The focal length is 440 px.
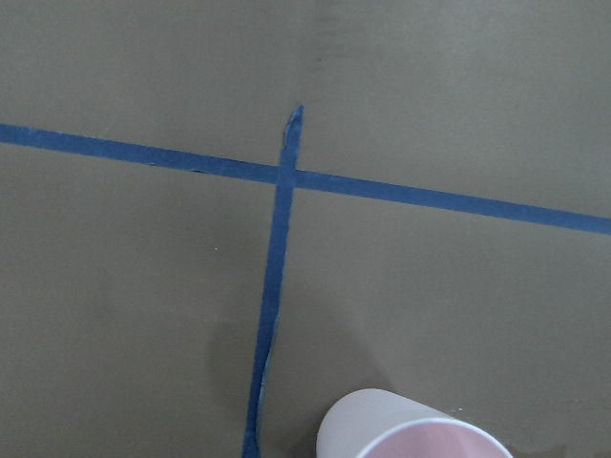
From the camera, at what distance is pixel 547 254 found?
256mm

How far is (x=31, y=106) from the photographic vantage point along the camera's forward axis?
8.89 inches

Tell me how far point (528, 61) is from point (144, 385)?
282 mm

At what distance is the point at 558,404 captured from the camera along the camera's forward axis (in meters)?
0.249

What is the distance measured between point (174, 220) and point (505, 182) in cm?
18.7

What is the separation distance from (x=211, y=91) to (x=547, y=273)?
8.45 inches

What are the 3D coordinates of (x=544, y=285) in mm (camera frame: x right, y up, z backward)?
(137, -31, -254)

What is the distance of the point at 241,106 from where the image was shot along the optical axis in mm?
240

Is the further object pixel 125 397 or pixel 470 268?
pixel 470 268

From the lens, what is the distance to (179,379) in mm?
224

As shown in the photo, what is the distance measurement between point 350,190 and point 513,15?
148mm

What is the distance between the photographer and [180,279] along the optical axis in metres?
0.228

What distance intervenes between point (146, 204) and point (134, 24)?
0.319ft

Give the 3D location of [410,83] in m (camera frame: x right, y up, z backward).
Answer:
(0.059, 0.085, -0.254)

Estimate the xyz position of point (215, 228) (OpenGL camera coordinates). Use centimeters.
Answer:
(-4.8, 0.2, -23.3)

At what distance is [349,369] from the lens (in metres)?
0.236

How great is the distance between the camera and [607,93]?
0.887ft

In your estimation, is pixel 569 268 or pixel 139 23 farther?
pixel 569 268

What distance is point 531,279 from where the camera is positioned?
25.3cm

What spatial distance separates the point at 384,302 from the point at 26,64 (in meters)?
0.225
